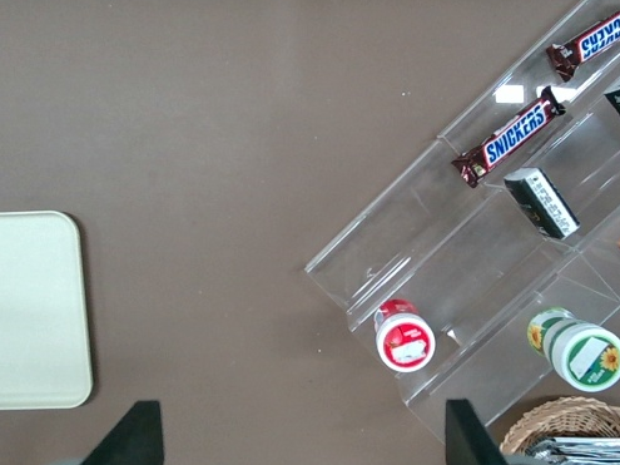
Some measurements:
Depth estimate for pixel (554, 36), please. Round it. Around 57 cm.
What's the distance from my viewpoint to pixel (284, 405)? Round it. Around 65 cm.
Is it pixel (307, 412) or pixel (157, 417) that's closer to the camera? Pixel (157, 417).
